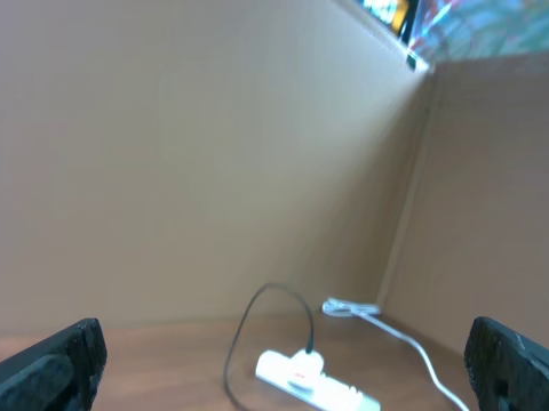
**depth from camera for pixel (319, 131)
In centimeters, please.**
84.7 cm from the camera.

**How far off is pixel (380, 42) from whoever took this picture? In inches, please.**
Its depth is about 35.2 in.

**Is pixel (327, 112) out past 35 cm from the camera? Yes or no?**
yes

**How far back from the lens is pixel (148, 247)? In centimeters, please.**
Roughly 67.2 cm.

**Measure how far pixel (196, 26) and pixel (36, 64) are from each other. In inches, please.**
That's roughly 9.8 in.

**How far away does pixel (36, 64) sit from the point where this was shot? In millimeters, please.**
About 512 mm.

